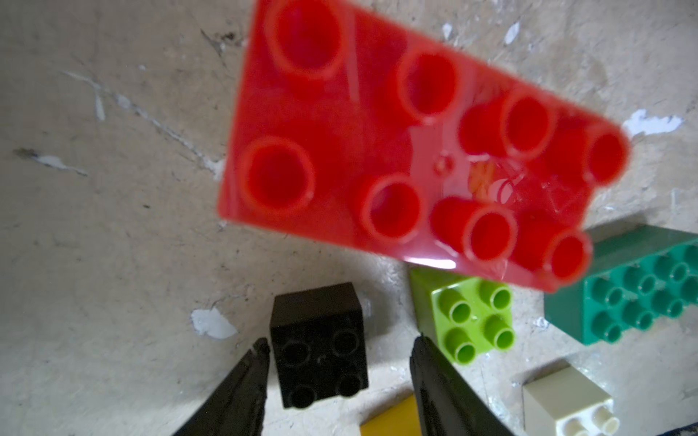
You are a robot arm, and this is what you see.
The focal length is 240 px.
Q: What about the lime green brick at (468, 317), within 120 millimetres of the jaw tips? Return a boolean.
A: true
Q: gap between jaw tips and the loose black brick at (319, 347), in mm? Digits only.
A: 18
